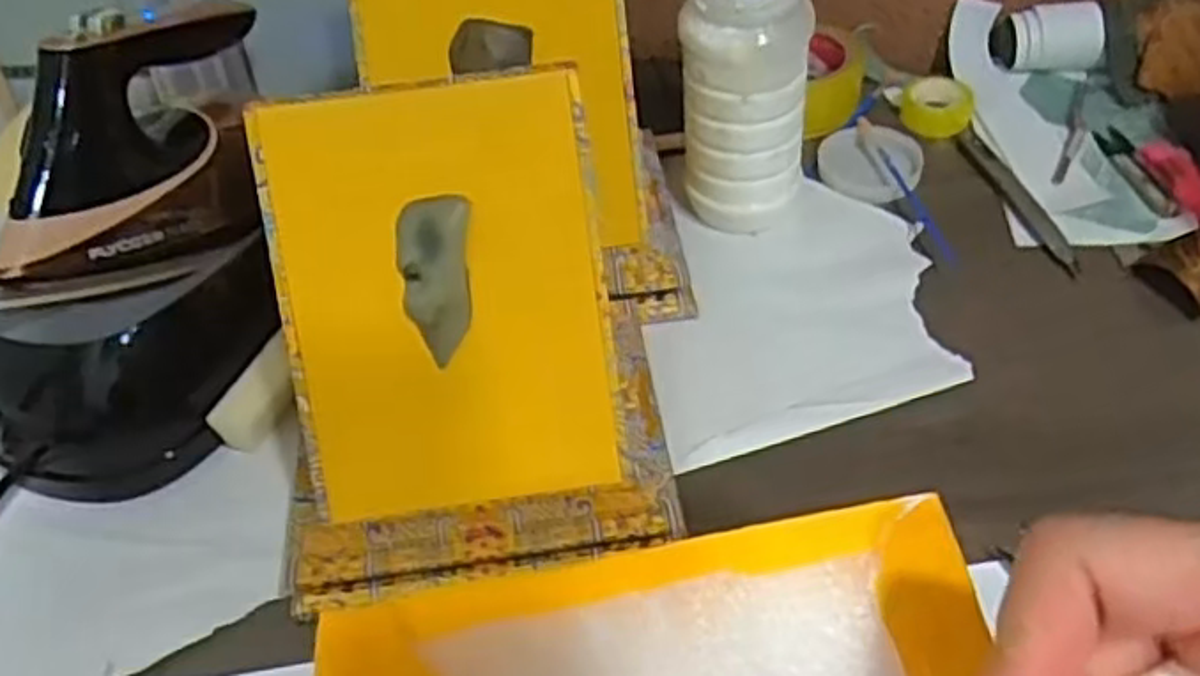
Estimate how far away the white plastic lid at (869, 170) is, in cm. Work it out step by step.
Endpoints: (816, 162), (924, 162)
Actual size ≈ 7.7 cm
Size in the image = 924 − 816 = 108 px
Focal length ≈ 1030 px
Distance from the camera = focal length × actual size / size in the image = 1030 × 7.7 / 108 = 73.4 cm
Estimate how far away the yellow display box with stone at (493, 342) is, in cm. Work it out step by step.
Endpoints: (385, 87), (486, 577)
Actual size ≈ 23.8 cm
Size in the image = √((486 − 385)² + (577 − 87)²) = 500 px
Distance from the camera = focal length × actual size / size in the image = 1030 × 23.8 / 500 = 49.0 cm
